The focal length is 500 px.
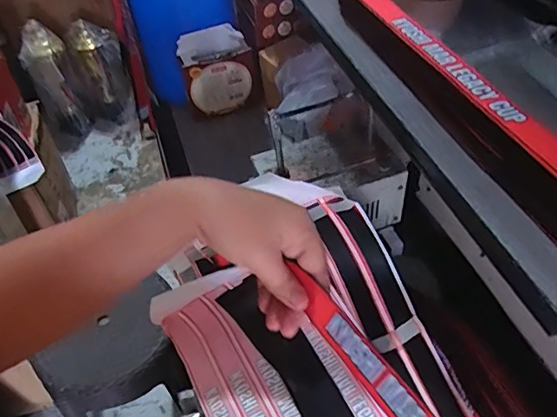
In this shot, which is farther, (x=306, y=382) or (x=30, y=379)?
(x=30, y=379)

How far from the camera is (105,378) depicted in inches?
38.00

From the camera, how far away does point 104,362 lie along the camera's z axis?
0.987 metres

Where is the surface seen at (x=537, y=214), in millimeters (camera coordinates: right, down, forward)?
(192, 5, 382)

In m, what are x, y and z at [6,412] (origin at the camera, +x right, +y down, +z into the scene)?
(-0.737, 0.552, 1.326)

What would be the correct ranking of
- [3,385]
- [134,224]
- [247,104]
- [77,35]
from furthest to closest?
[77,35], [3,385], [247,104], [134,224]

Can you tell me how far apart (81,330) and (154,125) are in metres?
0.446

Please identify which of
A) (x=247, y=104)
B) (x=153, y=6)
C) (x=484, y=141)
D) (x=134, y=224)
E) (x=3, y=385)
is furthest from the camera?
(x=3, y=385)

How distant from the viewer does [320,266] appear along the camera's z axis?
36.6 centimetres

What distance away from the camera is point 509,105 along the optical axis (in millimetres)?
393

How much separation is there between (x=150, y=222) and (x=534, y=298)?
0.265m

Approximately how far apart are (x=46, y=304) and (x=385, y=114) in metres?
0.332

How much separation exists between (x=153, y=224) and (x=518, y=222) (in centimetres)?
26.2

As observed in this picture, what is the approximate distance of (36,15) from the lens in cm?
191.5

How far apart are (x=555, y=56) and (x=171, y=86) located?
2.184 ft

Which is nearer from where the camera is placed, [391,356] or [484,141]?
[484,141]

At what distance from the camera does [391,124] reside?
46.5cm

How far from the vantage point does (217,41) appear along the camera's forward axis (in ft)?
2.785

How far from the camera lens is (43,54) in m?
1.862

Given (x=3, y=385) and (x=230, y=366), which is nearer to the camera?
(x=230, y=366)

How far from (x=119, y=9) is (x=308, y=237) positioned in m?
0.659

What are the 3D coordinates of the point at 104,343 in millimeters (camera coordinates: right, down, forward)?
(-353, 275, 1002)

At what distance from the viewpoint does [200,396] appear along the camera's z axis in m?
0.593
